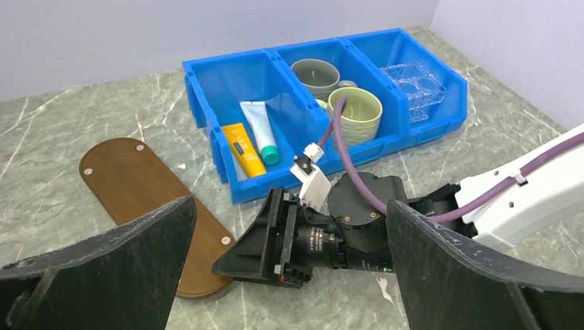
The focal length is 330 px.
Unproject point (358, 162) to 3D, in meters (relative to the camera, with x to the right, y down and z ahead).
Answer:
(0.111, -0.004, 0.554)

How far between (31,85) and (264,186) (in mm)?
489

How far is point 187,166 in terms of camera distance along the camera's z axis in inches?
21.59

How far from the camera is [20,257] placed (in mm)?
429

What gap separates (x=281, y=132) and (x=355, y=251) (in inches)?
12.94

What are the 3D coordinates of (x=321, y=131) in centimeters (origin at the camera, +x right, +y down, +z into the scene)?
(4.3, -4.9, 48.8)

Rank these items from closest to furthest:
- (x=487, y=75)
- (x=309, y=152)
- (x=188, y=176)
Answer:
(x=309, y=152) → (x=188, y=176) → (x=487, y=75)

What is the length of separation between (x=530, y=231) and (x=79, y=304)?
1.040 feet

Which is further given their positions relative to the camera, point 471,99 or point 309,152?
point 471,99

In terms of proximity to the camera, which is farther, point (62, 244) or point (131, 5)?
point (131, 5)

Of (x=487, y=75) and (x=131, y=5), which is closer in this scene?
(x=131, y=5)

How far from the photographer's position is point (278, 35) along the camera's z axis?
77.9 centimetres

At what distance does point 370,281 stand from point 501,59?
2.298ft

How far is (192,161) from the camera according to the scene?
0.556 metres

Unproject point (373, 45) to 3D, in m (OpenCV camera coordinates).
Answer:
(0.171, -0.250, 0.688)

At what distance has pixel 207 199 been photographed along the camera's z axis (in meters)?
0.510

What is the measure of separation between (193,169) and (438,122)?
0.437 m

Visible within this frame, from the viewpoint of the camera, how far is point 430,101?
622 mm

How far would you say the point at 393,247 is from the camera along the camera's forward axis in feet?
0.441

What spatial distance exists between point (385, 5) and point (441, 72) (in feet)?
1.117

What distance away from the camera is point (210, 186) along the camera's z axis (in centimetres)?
52.6

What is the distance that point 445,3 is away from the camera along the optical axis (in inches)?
35.80

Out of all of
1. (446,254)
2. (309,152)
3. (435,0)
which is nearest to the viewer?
(446,254)
